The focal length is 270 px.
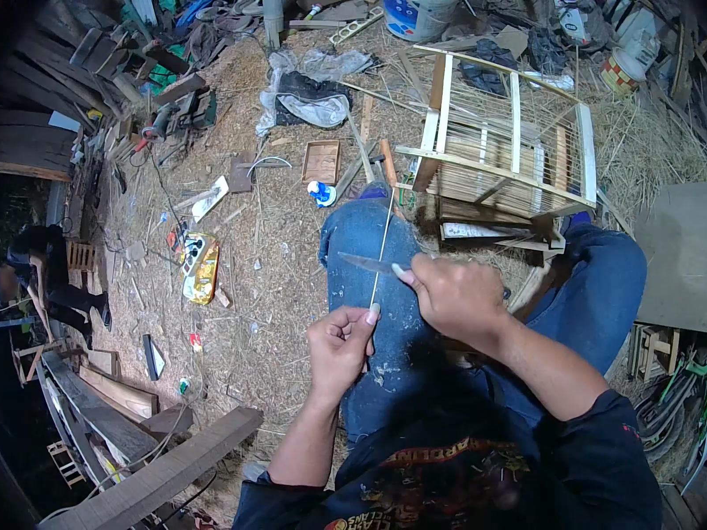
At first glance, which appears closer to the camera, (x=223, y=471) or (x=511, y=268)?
(x=511, y=268)

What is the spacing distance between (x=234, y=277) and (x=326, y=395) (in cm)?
79.1

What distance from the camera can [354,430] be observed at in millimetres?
436

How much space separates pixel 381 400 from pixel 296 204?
0.713 metres

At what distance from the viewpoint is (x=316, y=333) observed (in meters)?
0.311

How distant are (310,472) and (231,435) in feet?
1.876

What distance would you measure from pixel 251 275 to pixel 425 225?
2.071 feet

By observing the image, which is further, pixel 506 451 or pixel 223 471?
pixel 223 471

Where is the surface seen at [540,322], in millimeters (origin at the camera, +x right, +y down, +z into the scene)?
(334, 102, 398)

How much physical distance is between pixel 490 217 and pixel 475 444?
0.462 meters

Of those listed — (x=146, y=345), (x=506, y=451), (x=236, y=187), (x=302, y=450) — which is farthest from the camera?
(x=146, y=345)

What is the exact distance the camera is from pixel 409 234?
35.3 centimetres

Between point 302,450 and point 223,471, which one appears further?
point 223,471

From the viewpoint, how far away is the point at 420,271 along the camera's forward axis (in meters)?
0.299

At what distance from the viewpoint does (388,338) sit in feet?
1.142

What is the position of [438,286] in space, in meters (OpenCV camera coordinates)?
(0.089, 0.022, 0.277)

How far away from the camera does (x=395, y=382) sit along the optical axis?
35.9 cm

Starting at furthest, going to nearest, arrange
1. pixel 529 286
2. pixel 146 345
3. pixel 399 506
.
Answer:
pixel 146 345, pixel 529 286, pixel 399 506

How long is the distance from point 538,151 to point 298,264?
0.785 m

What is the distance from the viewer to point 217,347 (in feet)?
3.222

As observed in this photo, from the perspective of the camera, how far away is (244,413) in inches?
33.53

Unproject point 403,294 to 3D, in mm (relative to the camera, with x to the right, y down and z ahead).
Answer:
(63, 38, 342)

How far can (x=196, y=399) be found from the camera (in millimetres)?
995
